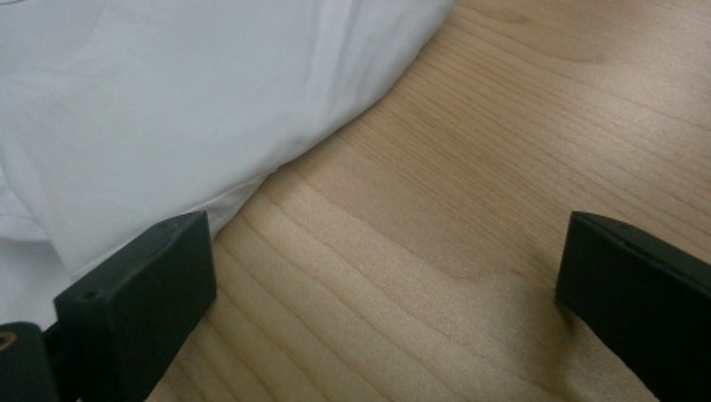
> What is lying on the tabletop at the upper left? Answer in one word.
Cloth
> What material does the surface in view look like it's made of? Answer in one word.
Wood
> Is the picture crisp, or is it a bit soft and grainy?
The picture is a bit soft and grainy.
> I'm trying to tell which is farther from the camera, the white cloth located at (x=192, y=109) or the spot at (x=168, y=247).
The white cloth located at (x=192, y=109).
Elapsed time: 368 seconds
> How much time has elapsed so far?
So far, 368 seconds have elapsed.
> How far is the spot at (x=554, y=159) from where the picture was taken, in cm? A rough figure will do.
11 cm.
